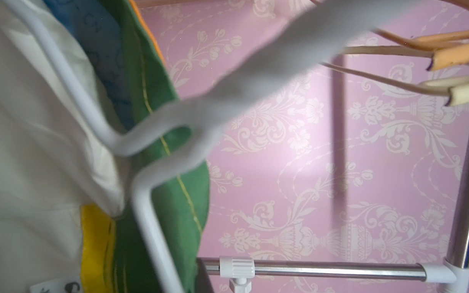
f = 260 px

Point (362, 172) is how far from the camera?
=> I'd estimate 635 mm.
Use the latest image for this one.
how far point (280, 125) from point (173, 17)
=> I get 327 mm.
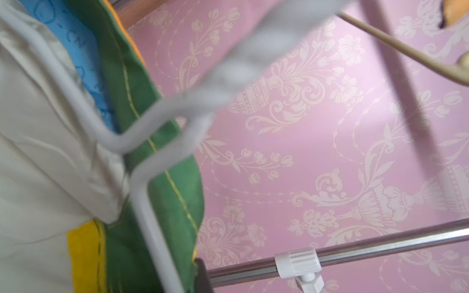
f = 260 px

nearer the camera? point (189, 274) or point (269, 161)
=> Point (189, 274) is in front.
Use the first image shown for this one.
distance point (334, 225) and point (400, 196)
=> approx 148 mm
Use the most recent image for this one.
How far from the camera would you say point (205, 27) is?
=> Roughly 514 mm from the viewpoint.
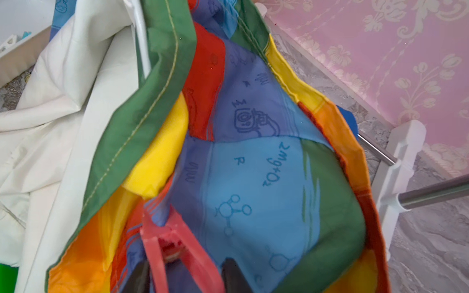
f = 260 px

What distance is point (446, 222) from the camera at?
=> 555 mm or so.
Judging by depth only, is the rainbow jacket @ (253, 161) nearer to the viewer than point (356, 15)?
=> yes
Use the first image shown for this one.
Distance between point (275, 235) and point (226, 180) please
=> The distance is about 163 mm.
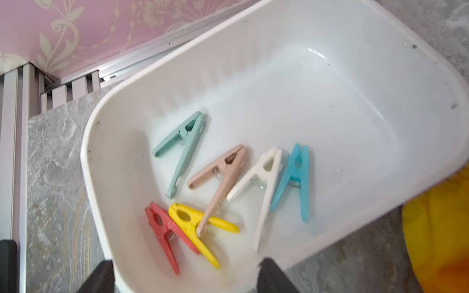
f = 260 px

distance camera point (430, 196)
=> I'd say 215 mm.
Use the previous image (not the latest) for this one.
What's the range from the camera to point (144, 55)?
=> Depth: 102 mm.
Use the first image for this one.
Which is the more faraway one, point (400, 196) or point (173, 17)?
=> It's point (400, 196).
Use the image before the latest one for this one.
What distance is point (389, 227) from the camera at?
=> Point (389, 227) sits about 441 mm away.
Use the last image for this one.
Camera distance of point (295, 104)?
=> Depth: 253 mm.
